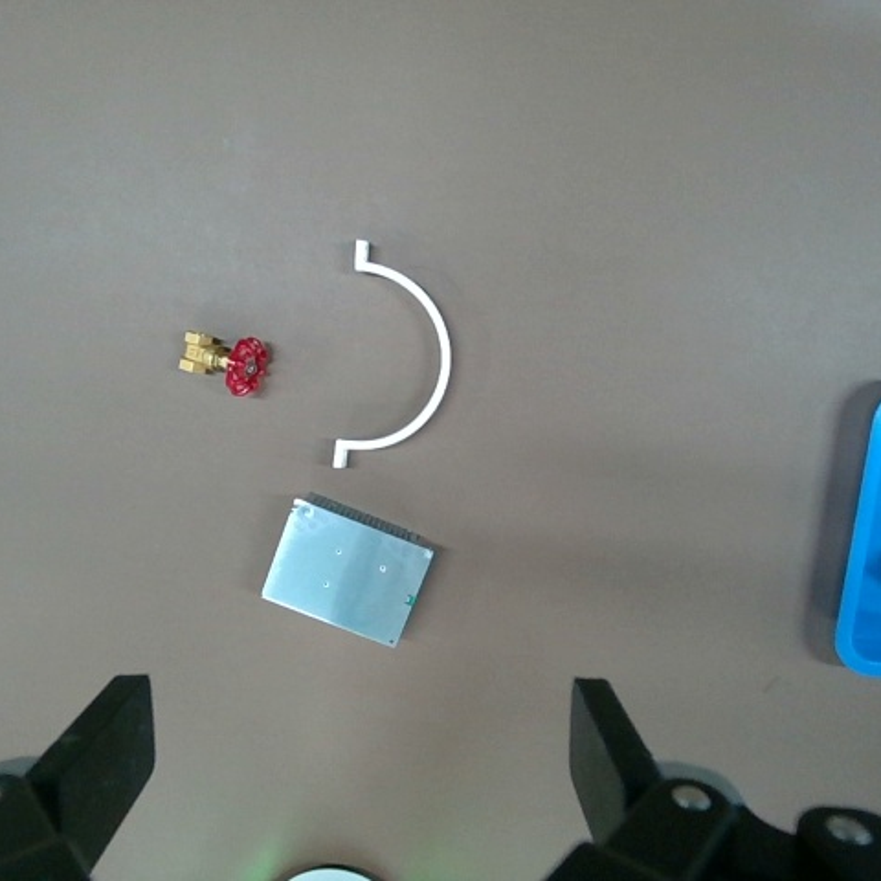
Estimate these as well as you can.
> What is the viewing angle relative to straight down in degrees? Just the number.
8
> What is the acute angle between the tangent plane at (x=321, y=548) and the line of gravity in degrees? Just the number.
90
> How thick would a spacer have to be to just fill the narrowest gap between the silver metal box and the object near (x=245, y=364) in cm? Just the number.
10.1
